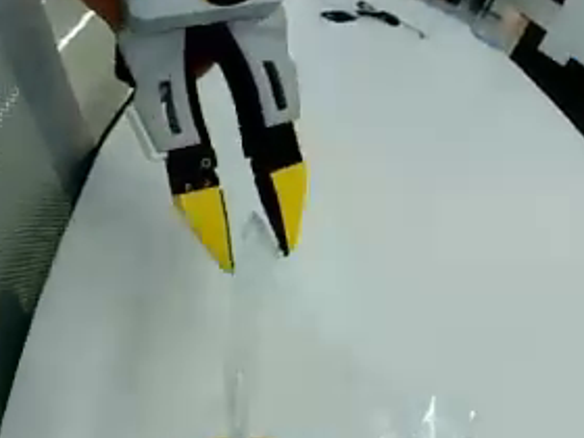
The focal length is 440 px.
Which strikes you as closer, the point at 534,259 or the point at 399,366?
the point at 399,366

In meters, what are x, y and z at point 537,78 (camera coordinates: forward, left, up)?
(2.648, -1.749, 0.984)

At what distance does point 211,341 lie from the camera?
0.875 ft

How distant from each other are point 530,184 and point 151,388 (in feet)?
2.176

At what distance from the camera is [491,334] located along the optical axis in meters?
0.368

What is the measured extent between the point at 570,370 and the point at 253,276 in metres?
0.352

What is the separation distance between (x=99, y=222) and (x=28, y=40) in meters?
0.151

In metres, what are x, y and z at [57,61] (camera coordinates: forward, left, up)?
(0.305, 0.187, 0.131)

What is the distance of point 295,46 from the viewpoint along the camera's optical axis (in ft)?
2.196

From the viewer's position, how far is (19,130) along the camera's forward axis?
0.261 m

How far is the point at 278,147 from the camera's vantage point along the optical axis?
0.225m

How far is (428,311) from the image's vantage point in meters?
0.358

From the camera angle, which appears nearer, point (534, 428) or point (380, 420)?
point (380, 420)

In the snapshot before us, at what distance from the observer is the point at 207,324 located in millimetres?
273

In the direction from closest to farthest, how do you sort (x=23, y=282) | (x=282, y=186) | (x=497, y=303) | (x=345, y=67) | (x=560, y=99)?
(x=282, y=186)
(x=23, y=282)
(x=497, y=303)
(x=345, y=67)
(x=560, y=99)

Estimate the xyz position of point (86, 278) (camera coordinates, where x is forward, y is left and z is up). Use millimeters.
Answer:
(261, 132, -39)

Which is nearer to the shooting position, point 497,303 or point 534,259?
point 497,303

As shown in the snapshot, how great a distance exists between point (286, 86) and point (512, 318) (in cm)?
33.0

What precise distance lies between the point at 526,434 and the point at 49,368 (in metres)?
0.363

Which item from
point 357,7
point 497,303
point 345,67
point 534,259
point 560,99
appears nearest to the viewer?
point 497,303

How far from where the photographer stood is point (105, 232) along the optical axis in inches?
11.49

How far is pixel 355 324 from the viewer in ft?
1.048

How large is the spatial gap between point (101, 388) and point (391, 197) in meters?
0.340
